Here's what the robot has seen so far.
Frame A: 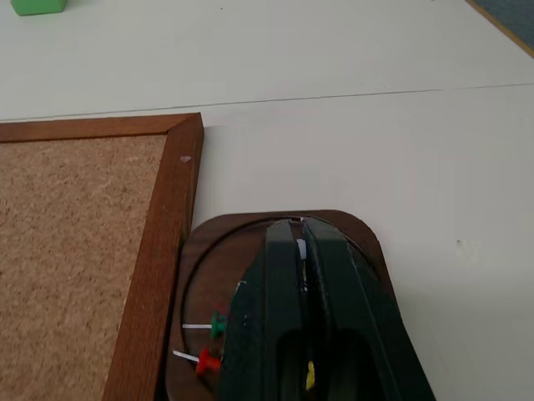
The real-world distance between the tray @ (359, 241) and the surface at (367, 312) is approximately 4 inches.
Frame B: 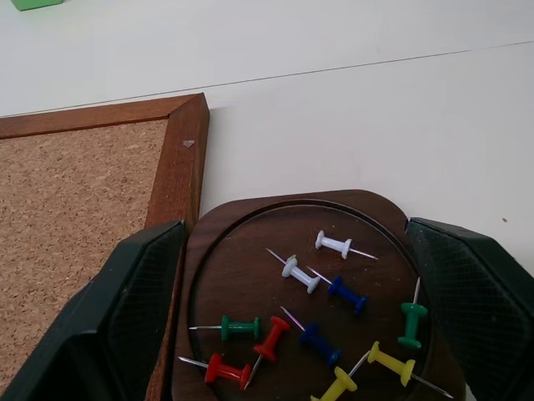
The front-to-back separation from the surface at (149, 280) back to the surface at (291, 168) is 4 inches.
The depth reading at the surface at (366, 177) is 7 inches.
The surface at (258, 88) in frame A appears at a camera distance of 10 inches.
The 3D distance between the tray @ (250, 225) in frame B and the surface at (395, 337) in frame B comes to 3 inches.
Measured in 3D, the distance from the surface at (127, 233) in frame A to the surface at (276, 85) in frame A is 7 inches.
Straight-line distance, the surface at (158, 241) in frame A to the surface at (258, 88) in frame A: 6 inches.
